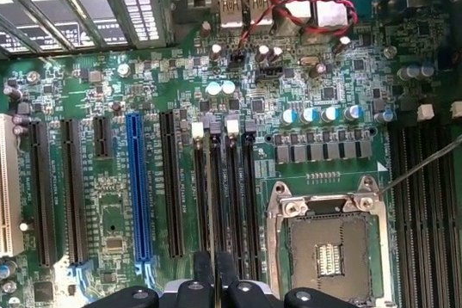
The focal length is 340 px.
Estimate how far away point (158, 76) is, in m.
0.217
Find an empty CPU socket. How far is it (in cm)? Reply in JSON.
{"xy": [332, 254], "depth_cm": 21.3}
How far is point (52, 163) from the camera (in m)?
0.217
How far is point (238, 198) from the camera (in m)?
0.212
